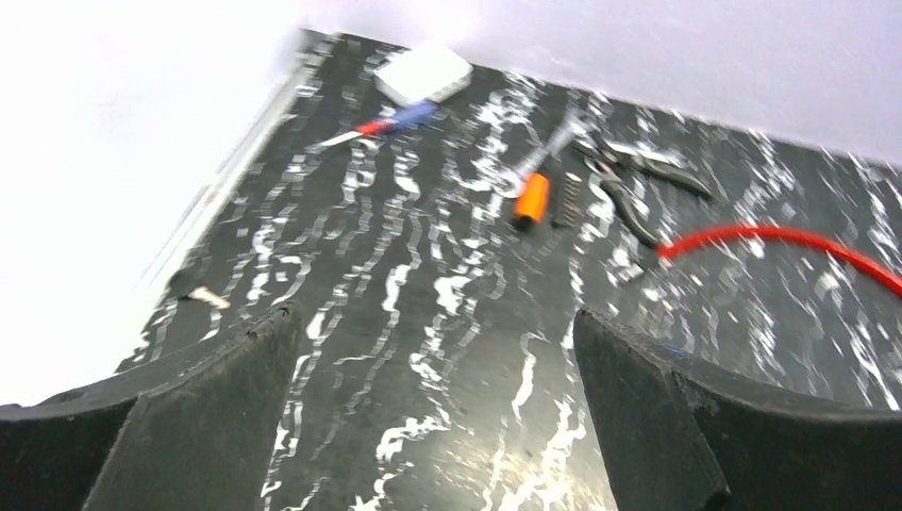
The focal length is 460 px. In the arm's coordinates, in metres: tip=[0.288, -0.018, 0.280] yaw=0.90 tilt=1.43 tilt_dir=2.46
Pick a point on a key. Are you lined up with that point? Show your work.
Key: pixel (186, 286)
Where the gripper would land if it went straight down: (414, 452)
Error right in the image ≈ -0.223 m
Error up in the image ≈ 0.143 m
Image right, in the arm's axes = (cos(yaw), sin(yaw)) = (cos(0.90), sin(0.90)) = (0.622, 0.783)
Image up, in the arm's axes = (-sin(yaw), cos(yaw)) = (-0.783, 0.622)
Move = error right × image right + error up × image up = -0.223 × (0.622, 0.783) + 0.143 × (-0.783, 0.622) = (-0.251, -0.086) m
Goal = tip + move = (0.288, -0.018) + (-0.251, -0.086) = (0.037, -0.104) m
Distance to move = √((-0.251)² + (-0.086)²) = 0.265 m
Lined up (within 0.02 m)? 0.265 ≥ 0.02, so no
